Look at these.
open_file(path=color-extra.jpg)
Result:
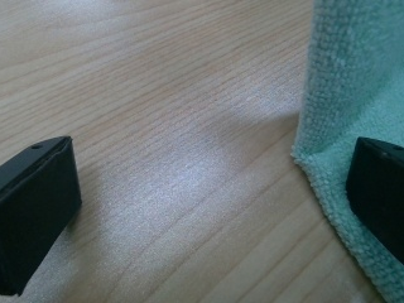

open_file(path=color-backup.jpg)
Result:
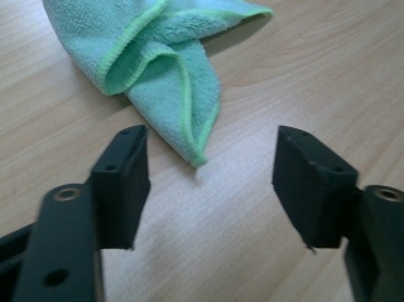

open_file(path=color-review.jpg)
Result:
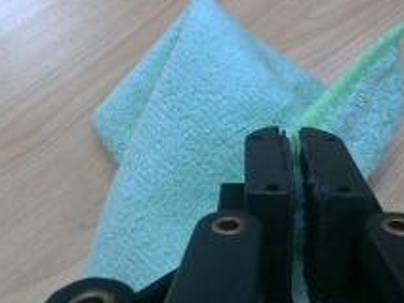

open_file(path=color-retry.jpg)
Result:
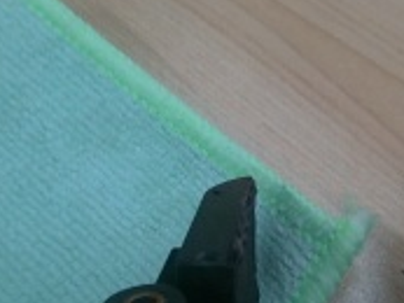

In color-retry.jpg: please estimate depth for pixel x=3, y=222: 11 centimetres
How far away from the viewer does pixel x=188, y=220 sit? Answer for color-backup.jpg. 15 centimetres
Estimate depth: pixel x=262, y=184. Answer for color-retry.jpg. 12 centimetres
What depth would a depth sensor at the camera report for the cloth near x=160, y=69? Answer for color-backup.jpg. 18 centimetres
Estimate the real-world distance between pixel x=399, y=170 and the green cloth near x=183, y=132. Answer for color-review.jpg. 9 centimetres
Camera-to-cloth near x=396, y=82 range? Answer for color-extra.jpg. 11 centimetres
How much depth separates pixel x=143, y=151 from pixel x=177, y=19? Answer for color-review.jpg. 4 centimetres
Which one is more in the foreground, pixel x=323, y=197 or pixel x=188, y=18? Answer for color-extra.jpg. pixel x=323, y=197
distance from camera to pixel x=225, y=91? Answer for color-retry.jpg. 14 centimetres
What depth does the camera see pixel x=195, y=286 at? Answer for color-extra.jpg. 9 centimetres
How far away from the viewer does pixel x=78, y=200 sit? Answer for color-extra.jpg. 9 centimetres
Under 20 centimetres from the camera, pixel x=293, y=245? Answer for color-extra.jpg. yes
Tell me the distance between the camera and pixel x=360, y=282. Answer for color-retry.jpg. 11 centimetres
